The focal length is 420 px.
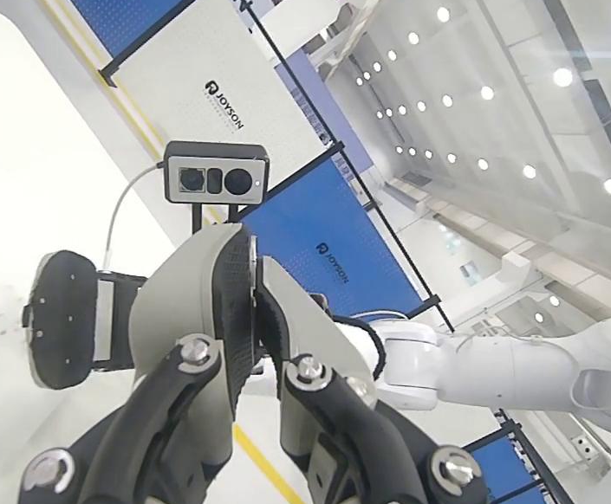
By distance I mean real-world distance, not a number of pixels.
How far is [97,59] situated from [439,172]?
753.5cm

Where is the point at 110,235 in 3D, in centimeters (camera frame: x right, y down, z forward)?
(-26.5, -2.2, 54.1)

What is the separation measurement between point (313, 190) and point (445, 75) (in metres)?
6.157

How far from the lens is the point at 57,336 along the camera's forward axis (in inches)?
6.65

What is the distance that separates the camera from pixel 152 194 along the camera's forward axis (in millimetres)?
2623

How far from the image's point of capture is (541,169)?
788.3 cm

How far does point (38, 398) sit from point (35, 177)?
0.929 feet

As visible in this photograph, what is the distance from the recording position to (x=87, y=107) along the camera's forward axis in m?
2.480

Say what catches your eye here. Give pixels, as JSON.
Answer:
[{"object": "key", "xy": [252, 268]}]

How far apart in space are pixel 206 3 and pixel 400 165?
6546mm

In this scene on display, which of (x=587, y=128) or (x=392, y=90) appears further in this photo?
(x=392, y=90)

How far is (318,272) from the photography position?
3.482 meters

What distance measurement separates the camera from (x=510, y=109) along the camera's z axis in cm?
757.6

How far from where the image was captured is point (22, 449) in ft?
0.916

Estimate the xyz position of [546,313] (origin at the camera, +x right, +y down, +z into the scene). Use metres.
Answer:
(4.183, 1.066, 7.482)

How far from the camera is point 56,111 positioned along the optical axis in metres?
0.605

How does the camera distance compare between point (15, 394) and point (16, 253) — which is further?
point (16, 253)
